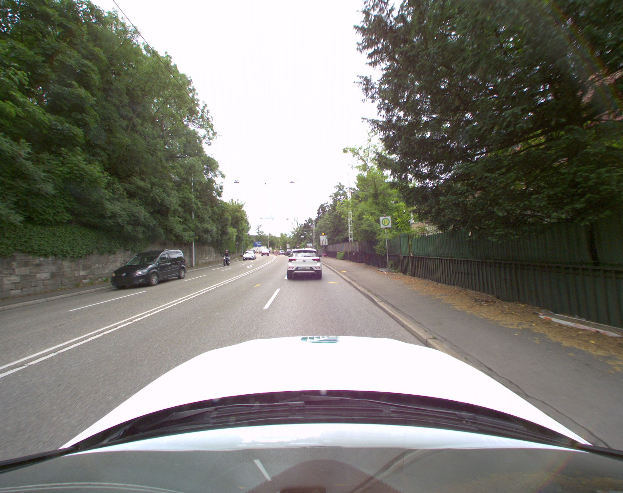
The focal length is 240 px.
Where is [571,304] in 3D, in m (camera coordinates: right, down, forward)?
(4.57, 1.00, 4.04)

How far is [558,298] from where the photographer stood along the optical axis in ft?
14.0

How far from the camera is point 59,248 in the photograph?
1113 centimetres

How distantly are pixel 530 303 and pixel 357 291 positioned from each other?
4.66m

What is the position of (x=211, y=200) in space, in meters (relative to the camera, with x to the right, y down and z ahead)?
(-11.36, -5.14, 27.12)

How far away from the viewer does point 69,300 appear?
917 cm

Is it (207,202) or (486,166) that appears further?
(207,202)

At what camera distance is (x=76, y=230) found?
11975mm

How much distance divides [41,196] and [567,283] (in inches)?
664

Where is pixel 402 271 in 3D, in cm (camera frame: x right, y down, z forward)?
(446, 121, 1149)

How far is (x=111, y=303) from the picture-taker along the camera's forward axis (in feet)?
25.4

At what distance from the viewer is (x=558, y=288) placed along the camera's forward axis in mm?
4253

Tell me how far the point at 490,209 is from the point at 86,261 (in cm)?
1725

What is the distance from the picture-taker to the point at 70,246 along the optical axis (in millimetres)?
11684

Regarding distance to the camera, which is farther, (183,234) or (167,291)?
(183,234)

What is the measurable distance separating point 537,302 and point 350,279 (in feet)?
21.7

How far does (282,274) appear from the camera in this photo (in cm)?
1449

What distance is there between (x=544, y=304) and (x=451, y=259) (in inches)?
121

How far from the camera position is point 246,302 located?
686 centimetres

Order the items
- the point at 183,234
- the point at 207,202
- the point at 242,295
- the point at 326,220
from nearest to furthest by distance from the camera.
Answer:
1. the point at 242,295
2. the point at 183,234
3. the point at 207,202
4. the point at 326,220

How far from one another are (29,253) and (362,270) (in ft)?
50.7

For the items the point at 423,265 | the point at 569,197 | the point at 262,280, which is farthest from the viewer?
the point at 262,280

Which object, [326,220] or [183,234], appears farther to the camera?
[326,220]
